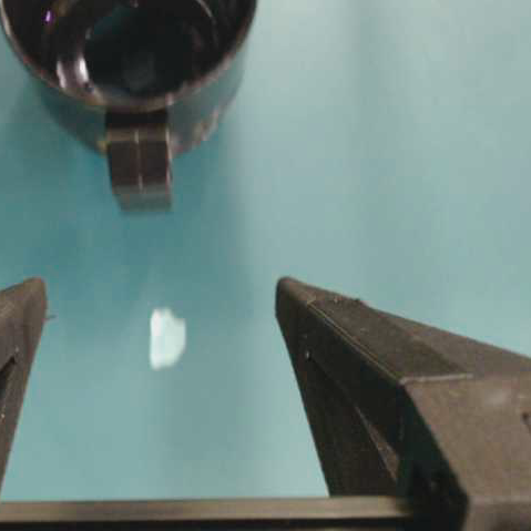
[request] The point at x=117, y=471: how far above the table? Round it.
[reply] Approx. 0 cm
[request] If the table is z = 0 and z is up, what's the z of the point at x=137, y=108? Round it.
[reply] Approx. 6 cm
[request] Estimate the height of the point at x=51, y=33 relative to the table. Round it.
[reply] Approx. 2 cm
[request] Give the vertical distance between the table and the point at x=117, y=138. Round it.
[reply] Approx. 6 cm
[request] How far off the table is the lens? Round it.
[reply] Approx. 24 cm
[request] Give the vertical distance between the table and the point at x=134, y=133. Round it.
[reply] Approx. 6 cm
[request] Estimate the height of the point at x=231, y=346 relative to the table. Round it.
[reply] Approx. 0 cm
